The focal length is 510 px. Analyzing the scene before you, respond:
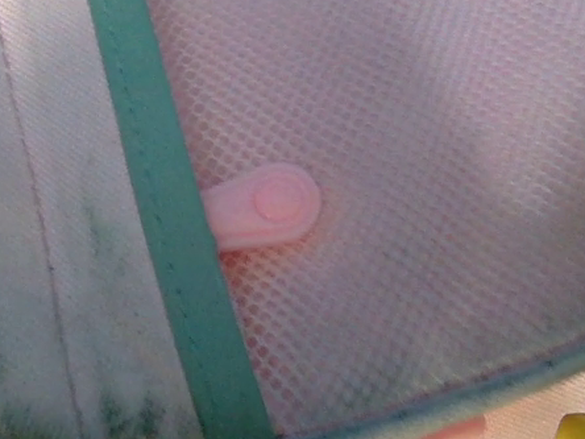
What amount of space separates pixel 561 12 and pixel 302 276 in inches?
2.85

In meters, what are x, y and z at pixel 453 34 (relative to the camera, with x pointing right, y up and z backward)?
(0.030, 0.034, -0.098)

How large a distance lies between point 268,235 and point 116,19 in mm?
48

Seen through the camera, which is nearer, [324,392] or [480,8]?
[324,392]

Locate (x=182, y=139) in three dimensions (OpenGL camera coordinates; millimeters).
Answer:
(-19, 14, -88)

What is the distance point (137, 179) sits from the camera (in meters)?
0.086

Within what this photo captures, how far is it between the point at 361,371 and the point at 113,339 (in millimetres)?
40

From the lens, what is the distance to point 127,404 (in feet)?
0.253

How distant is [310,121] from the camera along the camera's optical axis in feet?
0.301

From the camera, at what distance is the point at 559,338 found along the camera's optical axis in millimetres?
83

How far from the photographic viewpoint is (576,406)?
108mm

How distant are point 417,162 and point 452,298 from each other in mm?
24

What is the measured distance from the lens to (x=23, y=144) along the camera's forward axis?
0.088 m

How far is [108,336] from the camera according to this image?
8.0 centimetres

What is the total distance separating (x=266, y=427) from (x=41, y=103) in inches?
2.65

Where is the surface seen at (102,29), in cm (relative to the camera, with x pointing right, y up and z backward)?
(-3.4, 3.4, -9.3)

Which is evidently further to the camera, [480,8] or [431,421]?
[480,8]

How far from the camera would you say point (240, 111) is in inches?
3.59

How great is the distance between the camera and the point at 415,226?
0.288 feet
